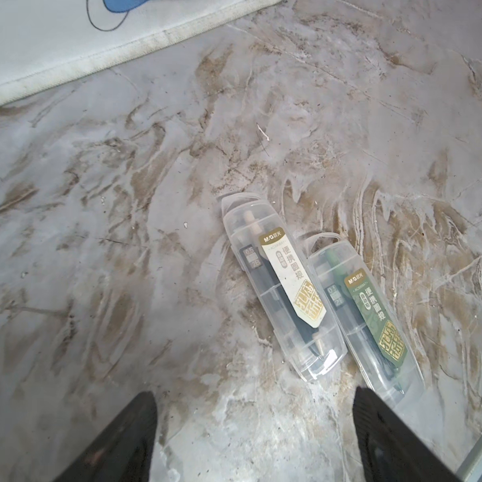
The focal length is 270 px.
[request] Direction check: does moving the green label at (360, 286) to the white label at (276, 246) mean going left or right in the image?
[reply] left
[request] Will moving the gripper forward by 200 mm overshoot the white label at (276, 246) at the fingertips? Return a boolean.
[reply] True
